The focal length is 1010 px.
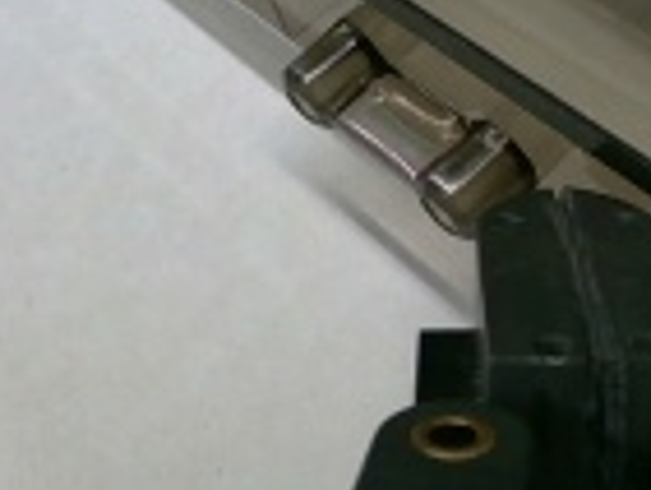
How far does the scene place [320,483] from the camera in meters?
0.12

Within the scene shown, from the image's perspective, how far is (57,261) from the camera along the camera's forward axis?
14.9 centimetres

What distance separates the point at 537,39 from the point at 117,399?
0.250ft

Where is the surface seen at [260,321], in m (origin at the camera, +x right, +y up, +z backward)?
(-0.008, -0.010, -0.134)

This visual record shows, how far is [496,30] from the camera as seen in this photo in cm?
14.6

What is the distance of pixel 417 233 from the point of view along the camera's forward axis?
0.437 feet

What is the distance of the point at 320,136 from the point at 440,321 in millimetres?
36

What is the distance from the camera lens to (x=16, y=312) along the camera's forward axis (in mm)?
147

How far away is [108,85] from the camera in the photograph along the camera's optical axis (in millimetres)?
164

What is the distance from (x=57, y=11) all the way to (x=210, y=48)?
0.103ft

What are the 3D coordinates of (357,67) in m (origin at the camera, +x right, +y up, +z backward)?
(0.004, 0.021, -0.117)

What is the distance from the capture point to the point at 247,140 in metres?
0.15

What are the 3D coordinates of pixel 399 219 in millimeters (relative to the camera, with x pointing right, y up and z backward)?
(10, 3, -135)

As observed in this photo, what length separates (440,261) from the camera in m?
0.13

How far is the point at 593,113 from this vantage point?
13.4cm

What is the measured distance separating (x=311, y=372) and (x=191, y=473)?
0.02 meters

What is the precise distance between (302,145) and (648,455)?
0.281ft
